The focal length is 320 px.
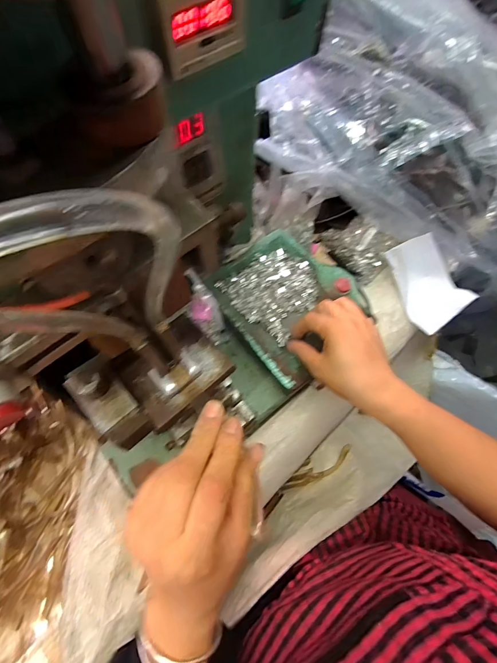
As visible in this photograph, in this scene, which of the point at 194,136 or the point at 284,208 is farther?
the point at 284,208

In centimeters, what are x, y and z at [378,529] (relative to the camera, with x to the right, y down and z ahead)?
(15.9, 24.3, 39.6)

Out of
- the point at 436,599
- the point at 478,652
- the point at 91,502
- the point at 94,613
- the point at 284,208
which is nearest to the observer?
the point at 478,652

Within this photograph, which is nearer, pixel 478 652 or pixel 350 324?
pixel 478 652

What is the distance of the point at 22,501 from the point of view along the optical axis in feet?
1.299

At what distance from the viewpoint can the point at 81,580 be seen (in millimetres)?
349

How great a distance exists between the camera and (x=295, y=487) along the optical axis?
50.6 cm

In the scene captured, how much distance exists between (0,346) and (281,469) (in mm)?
356

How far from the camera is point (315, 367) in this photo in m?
0.360

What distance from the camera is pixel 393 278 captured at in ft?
1.784

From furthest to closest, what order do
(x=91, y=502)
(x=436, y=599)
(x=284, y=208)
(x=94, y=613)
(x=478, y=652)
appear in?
(x=284, y=208) → (x=91, y=502) → (x=94, y=613) → (x=436, y=599) → (x=478, y=652)

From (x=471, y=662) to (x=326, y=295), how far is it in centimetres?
35.3

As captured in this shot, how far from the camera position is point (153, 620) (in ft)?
0.754

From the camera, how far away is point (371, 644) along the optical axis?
0.210 m

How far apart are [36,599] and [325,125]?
716mm

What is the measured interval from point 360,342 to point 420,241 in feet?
0.981

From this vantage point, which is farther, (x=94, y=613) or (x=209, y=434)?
(x=94, y=613)

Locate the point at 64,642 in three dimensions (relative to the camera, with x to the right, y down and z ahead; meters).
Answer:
(-0.184, 0.312, 0.325)

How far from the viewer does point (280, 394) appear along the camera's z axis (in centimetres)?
41.3

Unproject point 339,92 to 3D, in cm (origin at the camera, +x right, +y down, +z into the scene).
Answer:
(13.5, -35.5, 48.0)

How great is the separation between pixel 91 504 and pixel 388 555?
0.328m

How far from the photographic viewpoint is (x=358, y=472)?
1.591ft

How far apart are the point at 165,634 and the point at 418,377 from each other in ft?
2.189
